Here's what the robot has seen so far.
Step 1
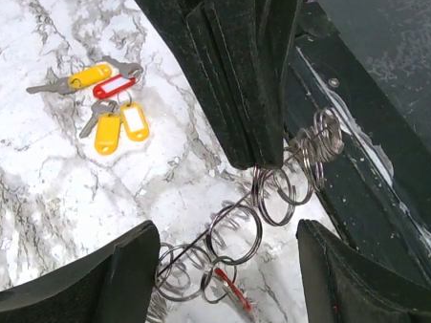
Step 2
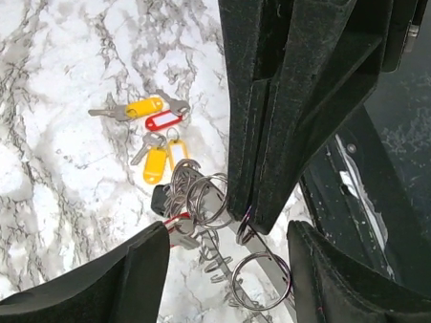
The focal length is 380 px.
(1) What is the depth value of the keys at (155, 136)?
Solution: 47.2 centimetres.
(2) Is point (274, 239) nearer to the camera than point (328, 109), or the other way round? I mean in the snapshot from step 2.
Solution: Point (328, 109).
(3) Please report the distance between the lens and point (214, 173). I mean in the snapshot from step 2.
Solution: 45.4 centimetres.
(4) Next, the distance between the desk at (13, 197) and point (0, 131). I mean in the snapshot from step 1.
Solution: 8.2 centimetres.
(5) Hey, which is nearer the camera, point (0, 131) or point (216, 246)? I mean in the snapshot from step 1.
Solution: Point (216, 246).
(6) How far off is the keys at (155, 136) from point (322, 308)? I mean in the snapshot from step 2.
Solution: 41.2 centimetres.
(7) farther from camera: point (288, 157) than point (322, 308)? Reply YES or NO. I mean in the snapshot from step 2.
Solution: YES.
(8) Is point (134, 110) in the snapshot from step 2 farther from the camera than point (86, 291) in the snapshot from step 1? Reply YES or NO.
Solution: YES.
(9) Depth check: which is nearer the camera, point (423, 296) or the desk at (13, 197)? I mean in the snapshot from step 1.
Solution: Point (423, 296).
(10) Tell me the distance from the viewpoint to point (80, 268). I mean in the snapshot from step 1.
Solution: 9.6 centimetres.
